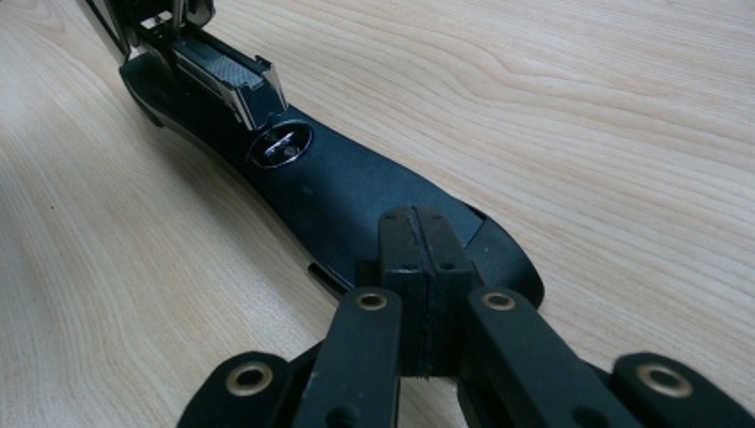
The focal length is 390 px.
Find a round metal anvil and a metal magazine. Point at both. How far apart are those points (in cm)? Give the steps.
Round metal anvil: at (278, 145), depth ≈ 15.4 cm
Metal magazine: at (221, 75), depth ≈ 14.0 cm
Offset in the image plane ≈ 2.9 cm
Depth offset = 15.4 - 14.0 = 1.4 cm
Straight-line distance = √(offset in the image plane² + depth offset²) = √(2.9² + 1.4²) = 3.2 cm
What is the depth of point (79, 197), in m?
0.178
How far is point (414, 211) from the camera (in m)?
0.098
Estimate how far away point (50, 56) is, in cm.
27.5
